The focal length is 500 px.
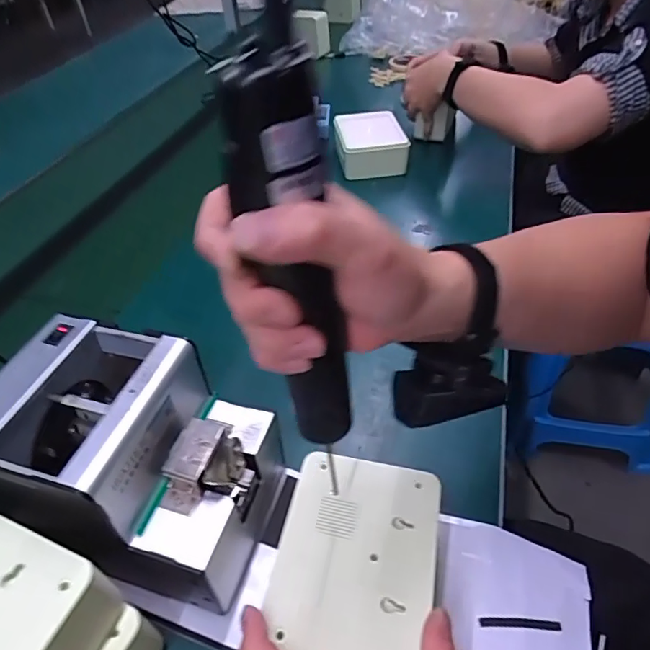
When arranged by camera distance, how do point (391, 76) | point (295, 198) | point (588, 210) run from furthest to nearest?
point (391, 76), point (588, 210), point (295, 198)

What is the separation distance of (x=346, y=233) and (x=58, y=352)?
10.21 inches

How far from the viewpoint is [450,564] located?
37.4 centimetres

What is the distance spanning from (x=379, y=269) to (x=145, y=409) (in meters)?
0.191

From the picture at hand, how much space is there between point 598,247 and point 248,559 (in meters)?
0.335

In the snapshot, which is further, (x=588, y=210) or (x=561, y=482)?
(x=561, y=482)

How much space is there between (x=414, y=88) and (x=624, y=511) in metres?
1.083

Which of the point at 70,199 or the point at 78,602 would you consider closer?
the point at 78,602

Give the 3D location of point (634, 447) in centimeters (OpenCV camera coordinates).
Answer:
(67.7, 26.6, 113.9)

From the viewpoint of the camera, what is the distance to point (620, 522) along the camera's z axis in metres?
1.232

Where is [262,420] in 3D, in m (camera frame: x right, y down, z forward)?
(-0.047, 0.071, 0.373)

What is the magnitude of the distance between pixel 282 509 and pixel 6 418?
0.711 ft

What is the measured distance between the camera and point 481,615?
352mm

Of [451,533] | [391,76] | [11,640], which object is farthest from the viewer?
[391,76]

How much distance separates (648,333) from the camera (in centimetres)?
36.0

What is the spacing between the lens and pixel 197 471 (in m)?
0.330

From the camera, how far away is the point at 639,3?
2.170 feet

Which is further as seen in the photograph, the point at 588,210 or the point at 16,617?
the point at 588,210

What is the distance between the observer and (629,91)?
1.963ft

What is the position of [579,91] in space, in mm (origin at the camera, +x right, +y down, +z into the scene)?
(302, -280, 606)

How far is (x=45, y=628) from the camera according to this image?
260 mm

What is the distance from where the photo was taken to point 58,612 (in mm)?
265

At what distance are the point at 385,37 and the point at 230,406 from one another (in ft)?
3.718
